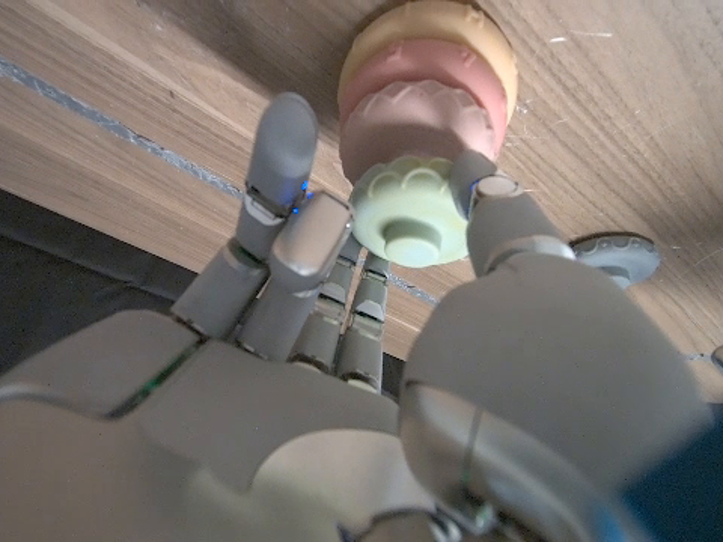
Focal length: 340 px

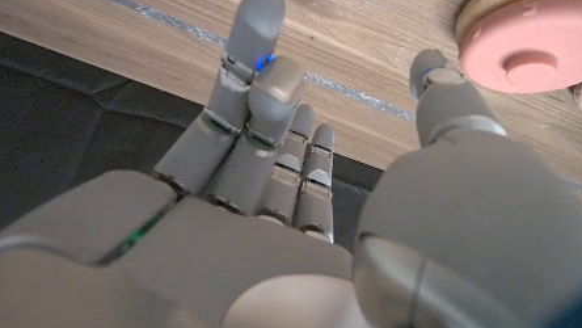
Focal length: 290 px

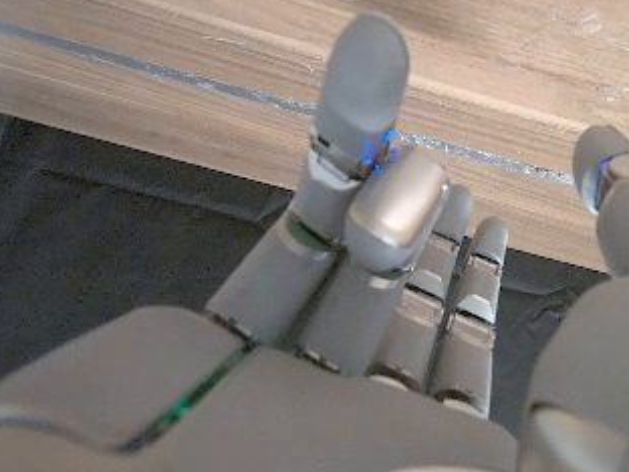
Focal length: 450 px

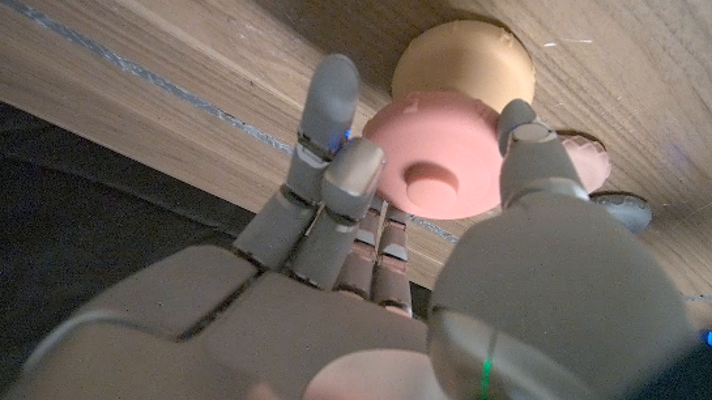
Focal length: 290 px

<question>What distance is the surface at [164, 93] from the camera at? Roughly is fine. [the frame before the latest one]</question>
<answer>425 mm</answer>
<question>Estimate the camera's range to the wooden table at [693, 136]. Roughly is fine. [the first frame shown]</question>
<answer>189 mm</answer>
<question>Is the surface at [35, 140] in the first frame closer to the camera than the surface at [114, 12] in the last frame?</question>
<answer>no</answer>
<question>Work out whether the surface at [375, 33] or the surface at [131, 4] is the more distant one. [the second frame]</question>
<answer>the surface at [131, 4]</answer>
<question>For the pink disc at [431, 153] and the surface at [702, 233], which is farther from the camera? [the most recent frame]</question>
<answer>the surface at [702, 233]</answer>
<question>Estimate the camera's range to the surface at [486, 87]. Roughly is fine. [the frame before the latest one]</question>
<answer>246 mm</answer>
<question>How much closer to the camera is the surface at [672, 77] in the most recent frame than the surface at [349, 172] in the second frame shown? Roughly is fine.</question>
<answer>481 mm</answer>
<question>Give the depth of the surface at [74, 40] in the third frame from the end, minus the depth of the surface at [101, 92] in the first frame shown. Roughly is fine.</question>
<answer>204 mm</answer>
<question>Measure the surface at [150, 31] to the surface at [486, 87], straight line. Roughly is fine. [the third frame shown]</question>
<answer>215 mm</answer>
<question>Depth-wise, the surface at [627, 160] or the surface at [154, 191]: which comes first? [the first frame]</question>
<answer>the surface at [627, 160]</answer>
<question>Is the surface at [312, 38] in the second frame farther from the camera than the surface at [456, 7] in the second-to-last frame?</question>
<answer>yes</answer>
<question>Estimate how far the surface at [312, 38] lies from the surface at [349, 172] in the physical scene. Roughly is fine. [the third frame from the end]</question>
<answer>396 mm</answer>
